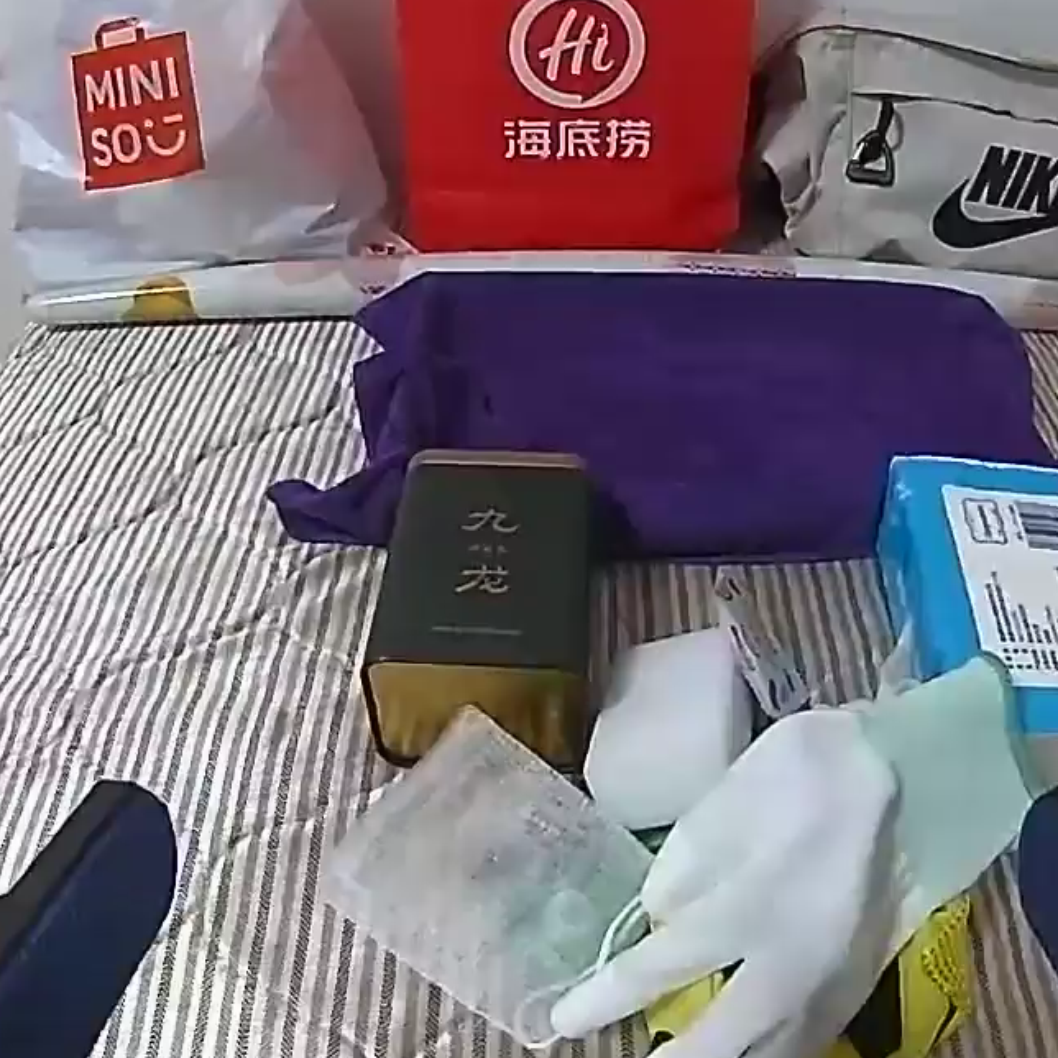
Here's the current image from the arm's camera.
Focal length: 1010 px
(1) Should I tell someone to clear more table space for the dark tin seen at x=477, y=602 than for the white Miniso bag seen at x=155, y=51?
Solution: no
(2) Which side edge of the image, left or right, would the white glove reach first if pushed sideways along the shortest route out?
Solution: right
